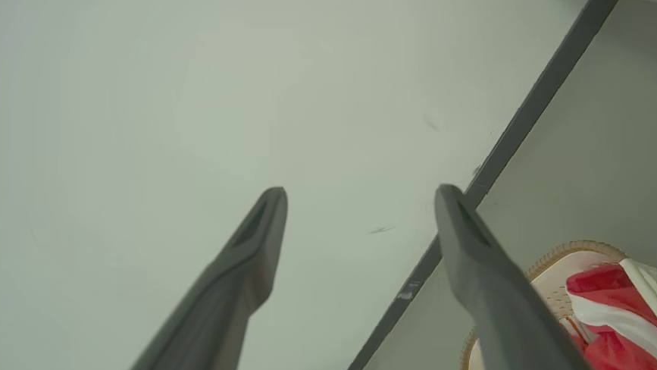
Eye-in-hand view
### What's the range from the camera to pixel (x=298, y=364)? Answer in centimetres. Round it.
109 centimetres

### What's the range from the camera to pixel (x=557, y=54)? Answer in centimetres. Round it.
55 centimetres

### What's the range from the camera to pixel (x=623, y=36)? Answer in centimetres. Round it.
50 centimetres

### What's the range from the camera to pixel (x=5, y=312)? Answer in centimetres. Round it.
82 centimetres

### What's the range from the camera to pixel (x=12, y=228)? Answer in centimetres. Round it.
68 centimetres

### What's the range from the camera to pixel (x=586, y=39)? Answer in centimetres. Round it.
54 centimetres

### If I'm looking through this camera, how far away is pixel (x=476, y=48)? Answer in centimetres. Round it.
54 centimetres

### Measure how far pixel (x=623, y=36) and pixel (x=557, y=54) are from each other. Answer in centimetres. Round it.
8 centimetres

